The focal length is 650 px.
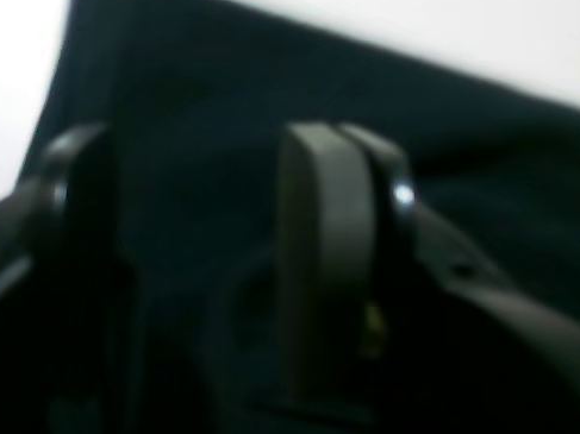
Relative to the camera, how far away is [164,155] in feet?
0.628

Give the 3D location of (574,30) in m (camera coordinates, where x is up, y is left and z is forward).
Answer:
(0.080, -0.120, 0.294)

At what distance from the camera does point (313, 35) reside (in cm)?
23.0

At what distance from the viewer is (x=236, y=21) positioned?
0.219 metres

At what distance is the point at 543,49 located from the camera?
284 millimetres

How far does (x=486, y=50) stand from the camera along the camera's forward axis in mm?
271

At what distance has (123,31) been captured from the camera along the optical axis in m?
0.204

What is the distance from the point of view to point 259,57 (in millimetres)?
215

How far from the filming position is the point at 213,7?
21.9cm

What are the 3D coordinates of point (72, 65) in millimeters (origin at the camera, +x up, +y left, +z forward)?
(48, 70, 198)

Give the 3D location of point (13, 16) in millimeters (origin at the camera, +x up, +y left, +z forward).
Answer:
(64, 88, 194)

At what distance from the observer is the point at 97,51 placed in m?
0.200

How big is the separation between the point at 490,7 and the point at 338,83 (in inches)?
3.70
